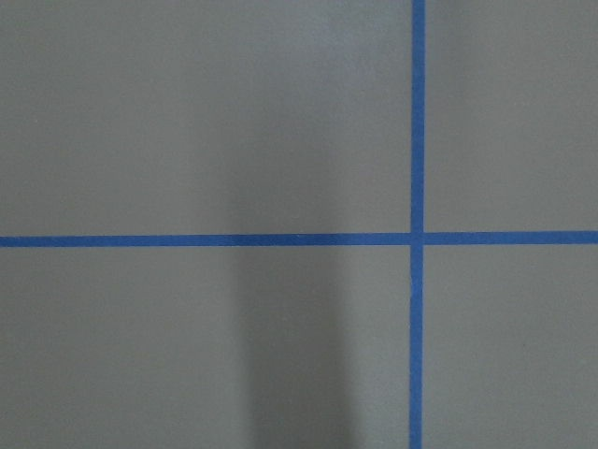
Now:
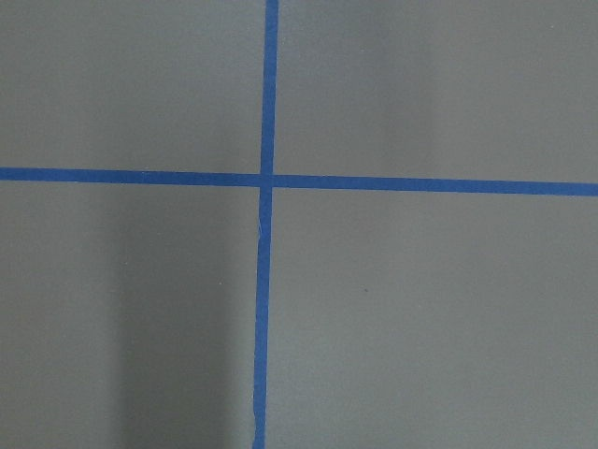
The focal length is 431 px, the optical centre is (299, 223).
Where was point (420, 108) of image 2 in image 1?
[581, 156]
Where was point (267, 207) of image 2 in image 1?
[419, 264]
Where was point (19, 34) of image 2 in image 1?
[179, 112]
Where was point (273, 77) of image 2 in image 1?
[420, 135]
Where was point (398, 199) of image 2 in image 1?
[558, 253]
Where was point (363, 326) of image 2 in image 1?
[522, 383]
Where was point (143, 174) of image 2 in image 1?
[296, 236]
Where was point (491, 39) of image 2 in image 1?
out of view
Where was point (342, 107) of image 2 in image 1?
[494, 160]
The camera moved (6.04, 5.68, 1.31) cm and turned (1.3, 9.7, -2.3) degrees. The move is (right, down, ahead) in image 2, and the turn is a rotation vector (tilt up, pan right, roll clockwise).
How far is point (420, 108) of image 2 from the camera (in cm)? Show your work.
Match in image 1: (581, 156)
Lens distortion: small
Without the rotation = (581, 156) rotated by (-1.3, -9.7, 2.3) degrees = (488, 180)
Parallax in y = 180 - 108 = 72 px
Pixels from centre = 180 - 223 = -43 px
Depth = (focal length * move down - pixels from centre * move ahead) / parallax = (431 * 5.68 - (-43) * 1.31) / 72 = (2448.08 - (-56.33)) / 72 = 2504.41 / 72 = 34.8 cm
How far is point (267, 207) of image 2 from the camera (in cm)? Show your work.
Match in image 1: (419, 264)
Lens distortion: small
Without the rotation = (419, 264) rotated by (-1.3, -9.7, 2.3) degrees = (342, 276)
Parallax in x = 342 - 267 = 75 px
Pixels from centre = 342 - 299 = 43 px
Depth = (focal length * move right - pixels from centre * move ahead) / parallax = (431 * 6.04 - 43 * 1.31) / 75 = (2603.24 - 56.33) / 75 = 2546.91 / 75 = 34.0 cm
